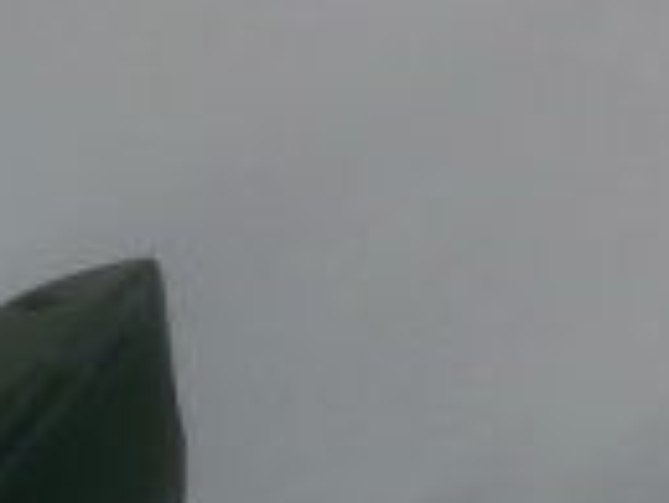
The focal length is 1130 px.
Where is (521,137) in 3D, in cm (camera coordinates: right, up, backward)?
(2.8, 1.7, -16.6)

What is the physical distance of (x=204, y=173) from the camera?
0.551 feet

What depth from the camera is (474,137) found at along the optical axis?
167mm

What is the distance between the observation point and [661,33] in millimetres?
176

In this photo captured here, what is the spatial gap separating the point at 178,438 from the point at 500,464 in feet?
0.165

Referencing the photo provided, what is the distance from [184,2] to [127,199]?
41 mm

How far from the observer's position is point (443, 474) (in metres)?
0.136

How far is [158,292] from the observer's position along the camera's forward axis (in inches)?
3.80

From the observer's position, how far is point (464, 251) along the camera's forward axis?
0.155m

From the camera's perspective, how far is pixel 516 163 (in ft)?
0.536

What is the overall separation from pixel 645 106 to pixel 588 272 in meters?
0.033

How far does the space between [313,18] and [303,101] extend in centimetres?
1.8

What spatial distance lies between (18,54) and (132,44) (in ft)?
0.057

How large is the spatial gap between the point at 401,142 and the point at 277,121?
1.9 cm

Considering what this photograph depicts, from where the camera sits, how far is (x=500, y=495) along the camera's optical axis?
0.134 metres

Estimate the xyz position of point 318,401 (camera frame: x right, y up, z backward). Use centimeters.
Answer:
(-0.1, -1.9, -14.4)

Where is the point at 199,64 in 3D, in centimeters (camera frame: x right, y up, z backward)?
(-2.0, 2.9, -18.1)

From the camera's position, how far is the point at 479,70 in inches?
6.87

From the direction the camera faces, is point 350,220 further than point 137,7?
No

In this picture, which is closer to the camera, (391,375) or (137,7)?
(391,375)
